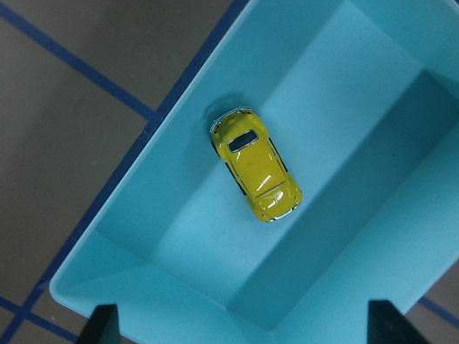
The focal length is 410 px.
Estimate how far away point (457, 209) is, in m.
0.353
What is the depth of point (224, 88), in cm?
37.8
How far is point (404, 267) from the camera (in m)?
0.362
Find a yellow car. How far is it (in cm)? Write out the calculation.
Location: (242, 142)
Edge pixels: (225, 114), (286, 213)
Size in the image = √((286 - 225)² + (213 - 114)²) = 116 px
Real size ≈ 10.7 cm
Depth = focal length × real size / size in the image = 410 × 10.7 / 116 = 37.8 cm
